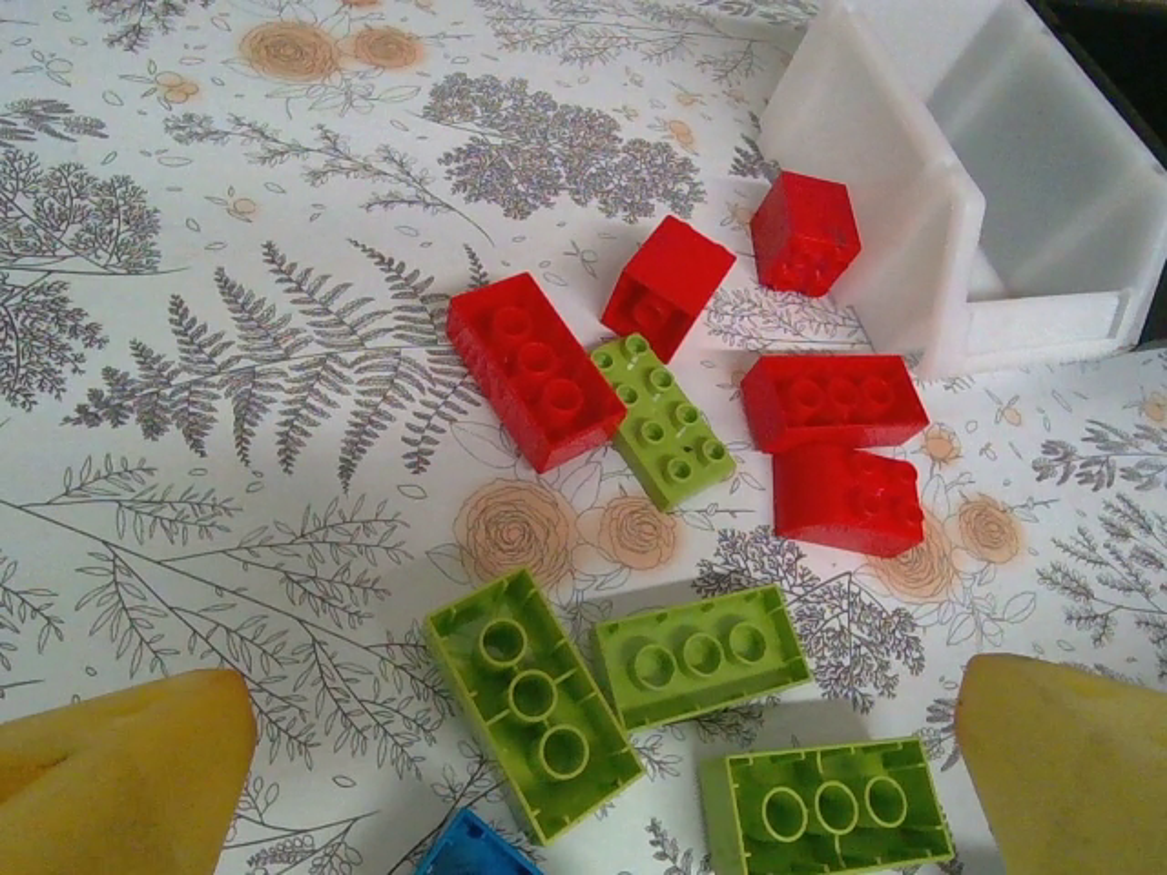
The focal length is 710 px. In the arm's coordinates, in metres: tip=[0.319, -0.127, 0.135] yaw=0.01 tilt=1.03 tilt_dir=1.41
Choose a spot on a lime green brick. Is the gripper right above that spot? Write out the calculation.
Lime green brick: at (679, 664)
Going straight down, the gripper lands at: (487, 784)
Gap right in the image ≈ 0.055 m
Gap up in the image ≈ 0.033 m
Image right, in the arm's axes = (cos(yaw), sin(yaw)) = (cos(0.01), sin(0.01)) = (1.000, 0.010)
Image up, in the arm's axes = (-sin(yaw), cos(yaw)) = (-0.010, 1.000)
Move = gap right × image right + gap up × image up = 0.055 × (1.000, 0.010) + 0.033 × (-0.010, 1.000) = (0.055, 0.034) m
New position = tip + move = (0.319, -0.127) + (0.055, 0.034) = (0.374, -0.093) m
Length of the move = √(0.055² + 0.034²) = 0.065 m
Lined up (within 0.02 m)? 0.065 ≥ 0.02, so no
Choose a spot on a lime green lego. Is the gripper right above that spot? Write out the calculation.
Lime green lego: at (666, 442)
Going straight down, the gripper lands at: (487, 784)
Gap right in the image ≈ 0.054 m
Gap up in the image ≈ 0.108 m
Image right, in the arm's axes = (cos(yaw), sin(yaw)) = (cos(0.01), sin(0.01)) = (1.000, 0.010)
Image up, in the arm's axes = (-sin(yaw), cos(yaw)) = (-0.010, 1.000)
Move = gap right × image right + gap up × image up = 0.054 × (1.000, 0.010) + 0.108 × (-0.010, 1.000) = (0.053, 0.109) m
New position = tip + move = (0.319, -0.127) + (0.053, 0.109) = (0.372, -0.018) m
Length of the move = √(0.053² + 0.109²) = 0.121 m
Lined up (within 0.02 m)? 0.121 ≥ 0.02, so no
